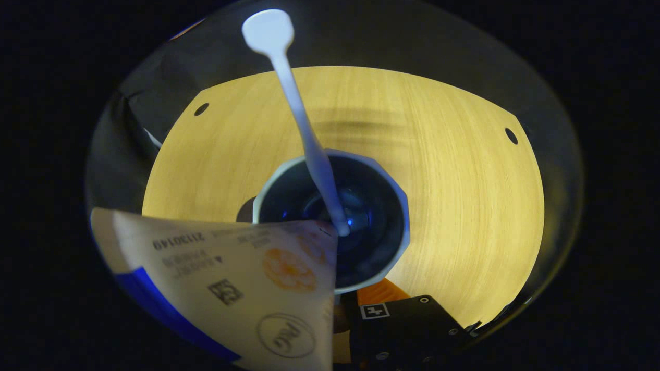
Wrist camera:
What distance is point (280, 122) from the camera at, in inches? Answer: 10.0 in.
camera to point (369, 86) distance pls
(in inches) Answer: 10.5 in.
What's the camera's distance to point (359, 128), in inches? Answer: 9.2 in.
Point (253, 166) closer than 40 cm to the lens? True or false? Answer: True.
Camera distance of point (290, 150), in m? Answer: 0.233 m.
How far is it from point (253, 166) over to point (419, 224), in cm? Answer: 24.1 cm.
